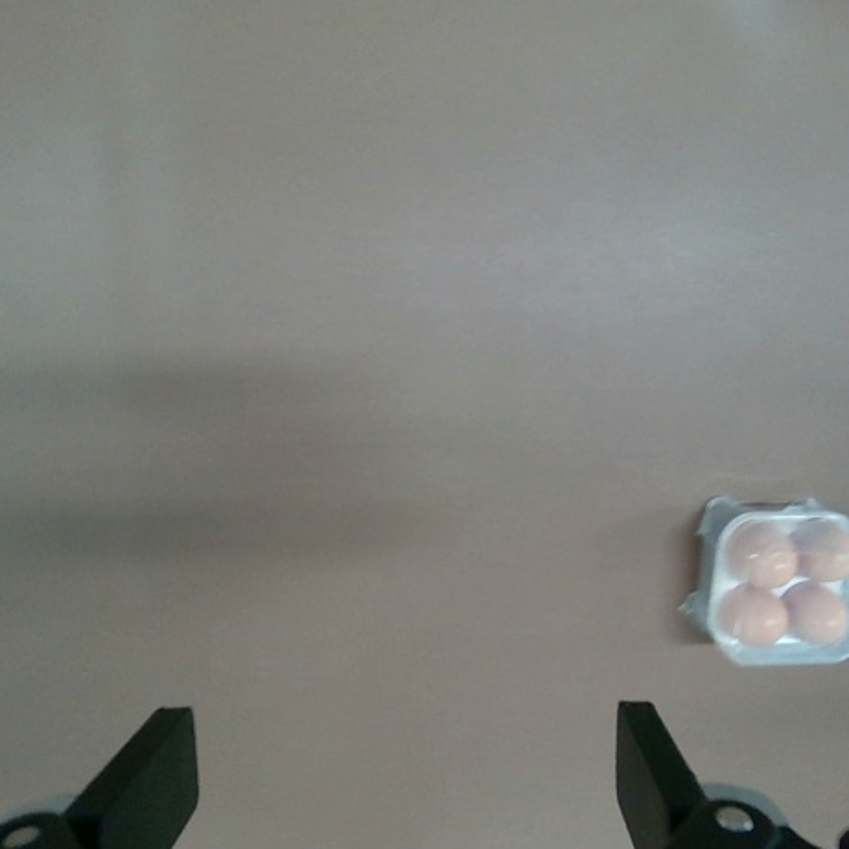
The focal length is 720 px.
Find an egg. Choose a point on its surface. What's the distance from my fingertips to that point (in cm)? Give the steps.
Where the fingertips would meet: pixel (410, 718), depth ≈ 16.4 cm
Egg: pixel (763, 555), depth ≈ 46.3 cm
Ahead = object depth - fingertip depth = 46.3 - 16.4 = 29.9 cm
Right of the fingertips ≈ 21.1 cm
Down from the fingertips ≈ 0.8 cm
Straight-line distance = √(ahead² + right² + down²) = √(29.9² + 21.1² + 0.8²) = 36.6 cm
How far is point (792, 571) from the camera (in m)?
0.46
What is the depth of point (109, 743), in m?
0.48
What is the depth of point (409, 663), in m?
0.50
